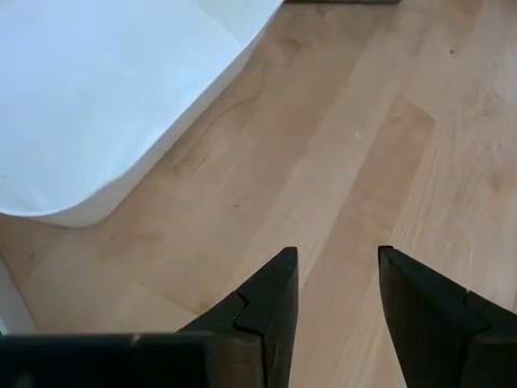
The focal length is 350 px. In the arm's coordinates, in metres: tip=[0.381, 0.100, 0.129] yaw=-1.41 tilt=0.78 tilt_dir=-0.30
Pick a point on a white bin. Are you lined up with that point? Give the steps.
White bin: pixel (87, 98)
Spot straight below the gripper: (239, 288)
Offset right in the picture ~ -0.104 m
Offset up in the picture ~ 0.110 m
Picture right, in the arm's axes = (cos(yaw), sin(yaw)) = (cos(-1.41), sin(-1.41)) = (0.160, -0.987)
Picture up, in the arm's axes = (-sin(yaw), cos(yaw)) = (0.987, 0.160)
Move = offset right * picture right + offset up * picture up = -0.104 * (0.160, -0.987) + 0.110 * (0.987, 0.160) = (0.092, 0.120) m
Goal = tip + move = (0.381, 0.100) + (0.092, 0.120) = (0.473, 0.220) m
Length of the move = sqrt(0.092**2 + 0.120**2) = 0.151 m
Lined up (within 0.02 m)? 0.151 >= 0.02, so no
